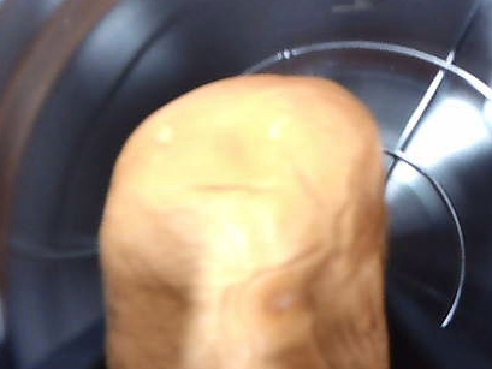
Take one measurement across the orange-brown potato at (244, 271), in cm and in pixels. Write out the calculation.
Actual size ≈ 4.4 cm
Edges: (105, 277), (383, 266)
Size in pixels = sqrt((383 - 105)^2 + (277 - 266)^2) = 278 px
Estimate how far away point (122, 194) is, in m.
0.080
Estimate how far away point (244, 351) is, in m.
0.073
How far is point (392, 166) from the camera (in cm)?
14.3
